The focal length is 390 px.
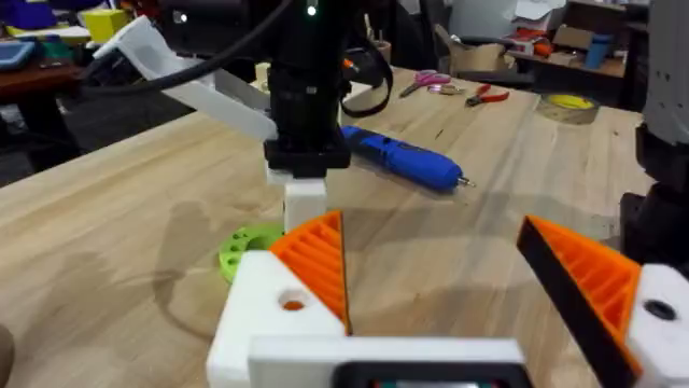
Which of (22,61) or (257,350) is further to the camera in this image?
(22,61)

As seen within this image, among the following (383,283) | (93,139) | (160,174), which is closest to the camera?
(383,283)

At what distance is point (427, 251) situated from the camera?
1.401 feet

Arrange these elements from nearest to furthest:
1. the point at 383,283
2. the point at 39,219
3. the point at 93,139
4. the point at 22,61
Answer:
the point at 383,283, the point at 39,219, the point at 22,61, the point at 93,139

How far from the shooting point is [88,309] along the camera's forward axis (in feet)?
1.142

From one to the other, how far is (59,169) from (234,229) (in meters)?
0.294

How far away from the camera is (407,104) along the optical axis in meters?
0.803

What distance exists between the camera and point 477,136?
0.682m

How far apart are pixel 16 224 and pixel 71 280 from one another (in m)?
0.137

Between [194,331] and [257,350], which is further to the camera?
[194,331]

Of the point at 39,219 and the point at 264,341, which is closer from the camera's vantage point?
the point at 264,341

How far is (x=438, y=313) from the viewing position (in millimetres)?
358

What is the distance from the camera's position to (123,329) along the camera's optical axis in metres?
0.333

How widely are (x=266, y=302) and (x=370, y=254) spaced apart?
0.293 metres

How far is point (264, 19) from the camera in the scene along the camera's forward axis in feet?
0.851

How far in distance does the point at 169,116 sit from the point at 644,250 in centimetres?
296.4

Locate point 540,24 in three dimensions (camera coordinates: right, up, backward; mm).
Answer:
(1299, 1131, -2552)

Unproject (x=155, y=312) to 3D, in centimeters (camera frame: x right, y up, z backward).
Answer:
(-16.6, -10.1, -34.9)

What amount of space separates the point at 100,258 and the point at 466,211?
1.367 ft

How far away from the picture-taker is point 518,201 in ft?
1.694

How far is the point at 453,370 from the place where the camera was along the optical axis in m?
0.104

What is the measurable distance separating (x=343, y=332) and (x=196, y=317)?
0.811 ft

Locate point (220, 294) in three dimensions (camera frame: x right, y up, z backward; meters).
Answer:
(-0.114, -0.091, -0.368)
